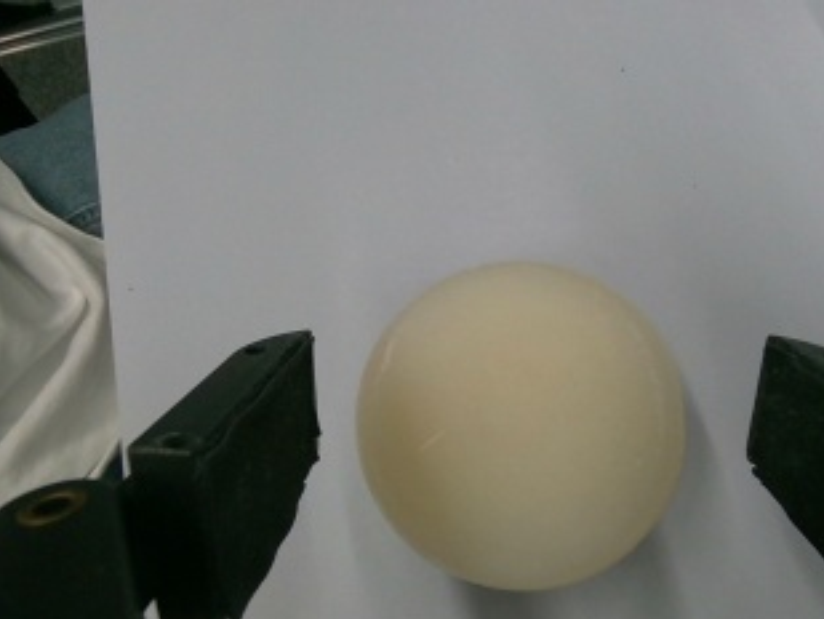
How wide should I open the fingers to get around the round cream soap bar, in centimeters?
Answer: 6.4
depth of the round cream soap bar
Use centimeters.
Answer: 10.8
